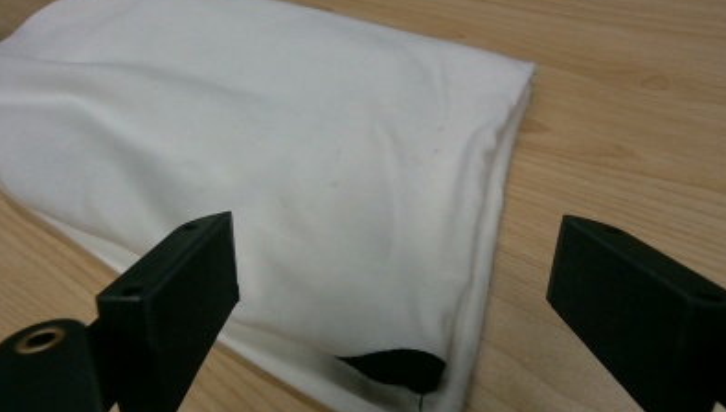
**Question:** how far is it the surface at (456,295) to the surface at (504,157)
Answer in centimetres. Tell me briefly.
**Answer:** 7.0cm or so.

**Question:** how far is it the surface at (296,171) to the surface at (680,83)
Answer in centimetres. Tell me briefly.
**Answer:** 19.7cm or so.

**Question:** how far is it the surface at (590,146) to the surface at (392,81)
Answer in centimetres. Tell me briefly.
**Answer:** 10.0cm or so.

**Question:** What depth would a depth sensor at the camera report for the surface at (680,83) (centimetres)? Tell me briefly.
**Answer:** 20.3cm from the camera.

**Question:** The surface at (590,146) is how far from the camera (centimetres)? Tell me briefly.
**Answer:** Somewhere near 18.0cm.

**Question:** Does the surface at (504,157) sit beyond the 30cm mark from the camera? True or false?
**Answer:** False.

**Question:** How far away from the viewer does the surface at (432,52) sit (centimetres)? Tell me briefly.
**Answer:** I'd say 21.7cm.

